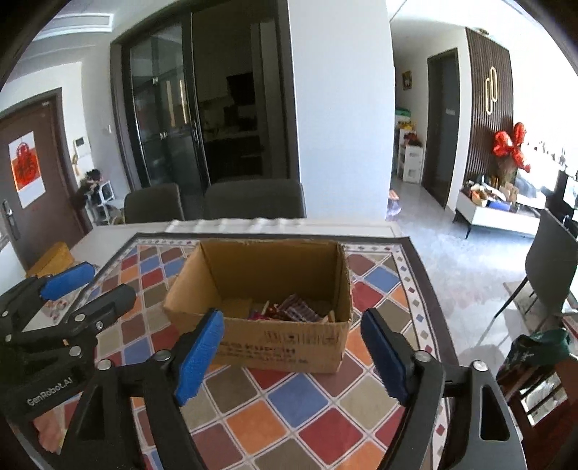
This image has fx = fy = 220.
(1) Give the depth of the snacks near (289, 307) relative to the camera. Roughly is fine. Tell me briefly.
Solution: The depth of the snacks near (289, 307) is 372 mm.
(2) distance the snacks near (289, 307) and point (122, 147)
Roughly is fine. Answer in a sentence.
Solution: The snacks near (289, 307) and point (122, 147) sit about 2042 mm from each other.
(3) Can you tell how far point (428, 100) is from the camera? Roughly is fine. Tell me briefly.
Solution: The camera sees point (428, 100) at a depth of 2221 mm.
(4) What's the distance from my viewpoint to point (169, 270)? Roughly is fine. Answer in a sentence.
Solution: Seen from the camera, point (169, 270) lies at a depth of 537 mm.
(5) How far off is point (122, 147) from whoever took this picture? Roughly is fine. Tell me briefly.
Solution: The camera's distance to point (122, 147) comes out to 1371 mm.
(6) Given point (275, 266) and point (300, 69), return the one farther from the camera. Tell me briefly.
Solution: For point (275, 266) versus point (300, 69), the deeper object is point (300, 69).
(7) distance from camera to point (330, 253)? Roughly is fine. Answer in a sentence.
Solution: From the viewpoint of this photo, point (330, 253) is 337 mm away.
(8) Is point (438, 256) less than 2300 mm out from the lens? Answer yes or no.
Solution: yes
